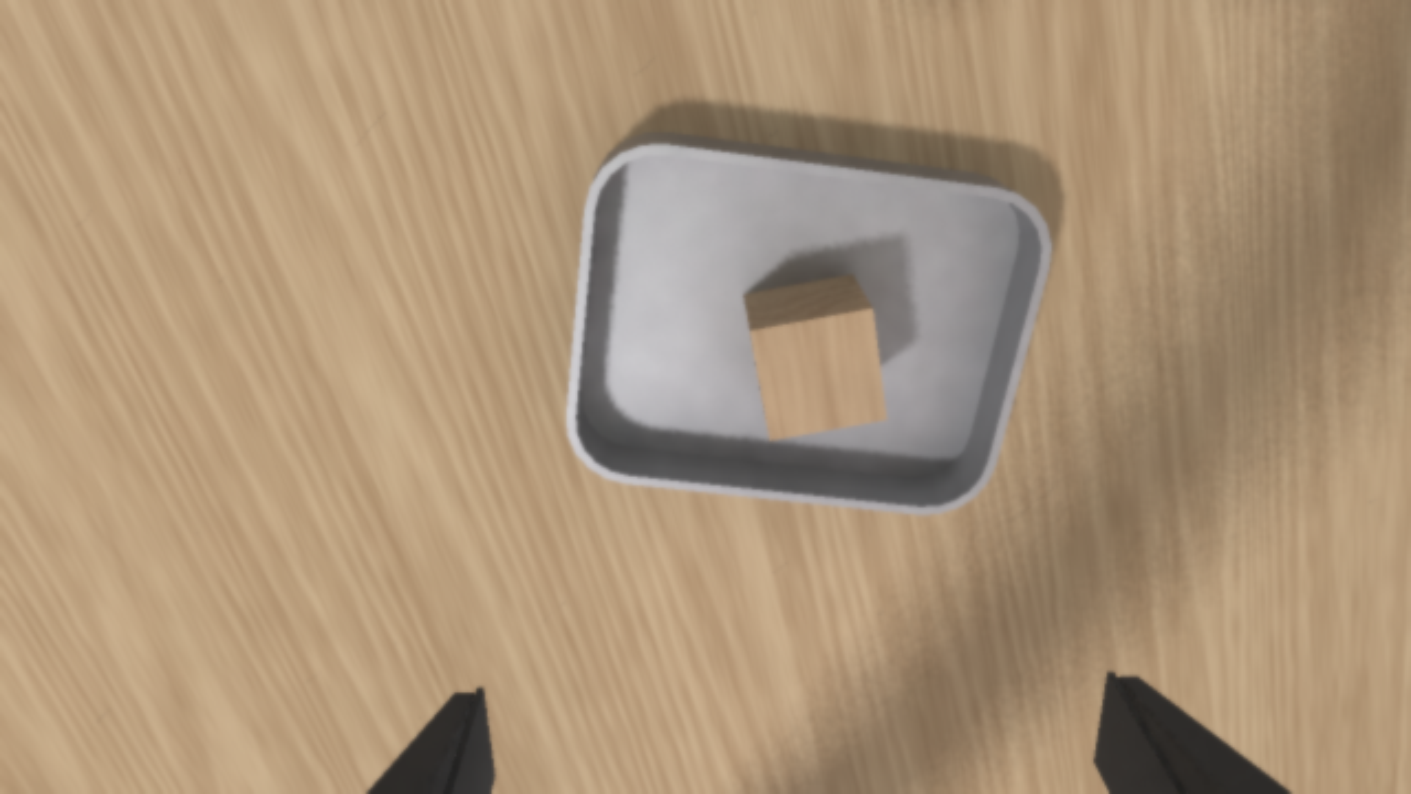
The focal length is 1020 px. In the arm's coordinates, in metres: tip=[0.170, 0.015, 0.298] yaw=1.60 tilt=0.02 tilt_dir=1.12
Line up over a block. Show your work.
Block: pixel (816, 356)
Spot straight below the gripper: (723, 265)
Offset right in the picture ≈ 0.026 m
Offset up in the picture ≈ -0.019 m
Picture right, in the arm's axes = (cos(yaw), sin(yaw)) = (cos(1.60), sin(1.60)) = (-0.029, 1.000)
Picture up, in the arm's axes = (-sin(yaw), cos(yaw)) = (-1.000, -0.029)
Move = offset right × picture right + offset up × picture up = 0.026 × (-0.029, 1.000) + (-0.019) × (-1.000, -0.029) = (0.018, 0.027) m
New position = tip + move = (0.170, 0.015) + (0.018, 0.027) = (0.188, 0.042) m
Distance to move = √(0.018² + 0.027²) = 0.032 m
Lined up before the move (within 0.02 m)? 0.032 ≥ 0.02, so no
